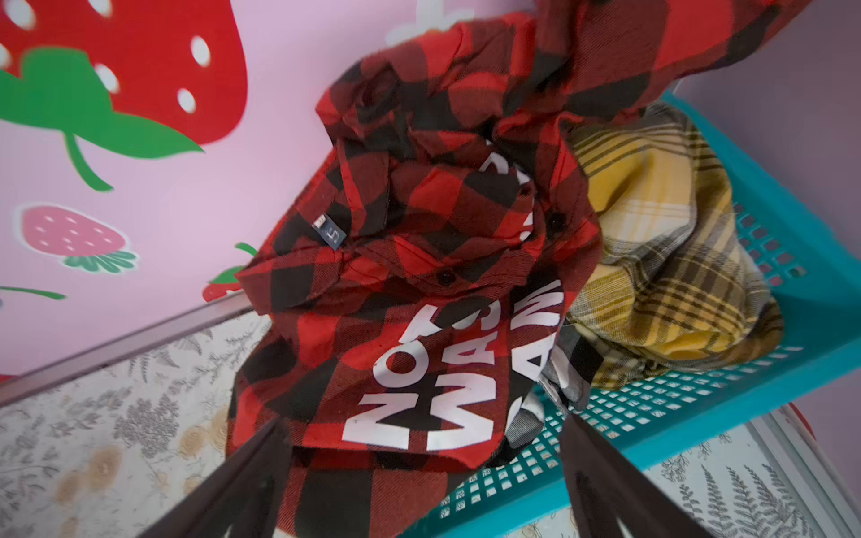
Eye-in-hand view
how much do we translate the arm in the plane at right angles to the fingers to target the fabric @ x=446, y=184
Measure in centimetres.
right 1.7, then up 3.9
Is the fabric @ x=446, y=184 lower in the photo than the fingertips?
no
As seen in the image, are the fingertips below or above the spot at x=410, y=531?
above
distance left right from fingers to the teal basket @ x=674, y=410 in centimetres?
right 15.6
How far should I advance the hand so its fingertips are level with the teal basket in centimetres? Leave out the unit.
6.6
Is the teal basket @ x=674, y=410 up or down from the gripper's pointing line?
down
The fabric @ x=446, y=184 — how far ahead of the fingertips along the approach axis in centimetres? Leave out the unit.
14.5
